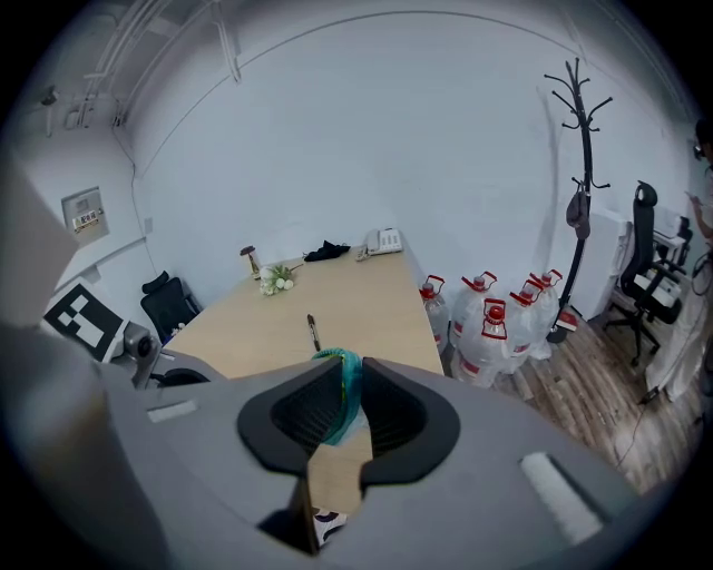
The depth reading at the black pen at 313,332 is 15.9 inches.
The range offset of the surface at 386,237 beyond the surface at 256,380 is 30.1 inches.
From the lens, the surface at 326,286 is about 24.3 inches away.
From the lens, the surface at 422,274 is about 38.6 inches away.
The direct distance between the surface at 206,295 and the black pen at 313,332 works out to 68.1 inches.
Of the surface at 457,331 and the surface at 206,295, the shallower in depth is the surface at 457,331.
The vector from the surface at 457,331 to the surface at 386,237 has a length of 27.3 inches.
